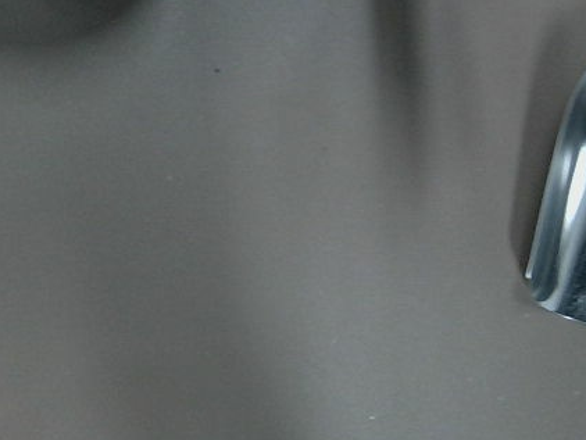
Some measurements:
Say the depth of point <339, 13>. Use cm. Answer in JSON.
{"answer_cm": 31.4}
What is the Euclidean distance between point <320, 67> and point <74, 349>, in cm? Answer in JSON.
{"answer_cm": 18.6}
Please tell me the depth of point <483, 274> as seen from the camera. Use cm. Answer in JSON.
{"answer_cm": 31.6}
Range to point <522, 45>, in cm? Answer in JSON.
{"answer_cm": 31.0}
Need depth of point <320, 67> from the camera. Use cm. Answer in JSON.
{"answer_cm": 31.5}
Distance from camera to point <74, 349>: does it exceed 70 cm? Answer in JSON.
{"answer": false}
